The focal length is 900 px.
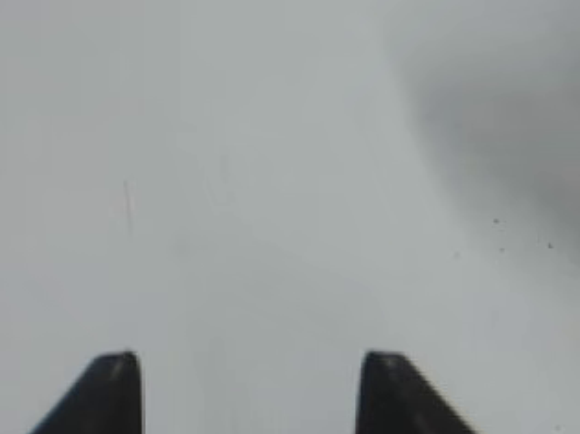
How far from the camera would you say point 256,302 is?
0.440 metres

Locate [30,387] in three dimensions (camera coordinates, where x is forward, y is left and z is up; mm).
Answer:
(407, 117, -77)

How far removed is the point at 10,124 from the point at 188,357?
193 millimetres

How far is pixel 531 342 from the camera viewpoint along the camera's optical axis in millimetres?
431

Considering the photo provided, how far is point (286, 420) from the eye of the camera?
0.400m

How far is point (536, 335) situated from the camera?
43.3 cm

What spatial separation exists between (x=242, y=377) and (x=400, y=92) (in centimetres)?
21.4

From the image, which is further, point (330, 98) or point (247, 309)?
point (330, 98)

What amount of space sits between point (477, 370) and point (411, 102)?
180 mm

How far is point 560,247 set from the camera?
46.7 cm

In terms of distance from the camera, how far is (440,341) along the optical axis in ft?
1.407

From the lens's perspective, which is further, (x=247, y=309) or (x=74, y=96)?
(x=74, y=96)

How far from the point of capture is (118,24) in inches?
22.74

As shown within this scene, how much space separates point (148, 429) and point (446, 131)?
0.791ft

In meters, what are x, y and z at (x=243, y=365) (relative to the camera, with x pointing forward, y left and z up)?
(0.418, 0.021, -0.068)

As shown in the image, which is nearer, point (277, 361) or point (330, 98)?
point (277, 361)

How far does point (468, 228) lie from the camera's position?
474mm

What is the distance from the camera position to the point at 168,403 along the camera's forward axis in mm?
404

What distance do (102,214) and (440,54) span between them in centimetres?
23.5

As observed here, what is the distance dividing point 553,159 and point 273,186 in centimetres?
15.4

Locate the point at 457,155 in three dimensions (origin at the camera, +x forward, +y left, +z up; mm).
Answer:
(508, -92, 34)
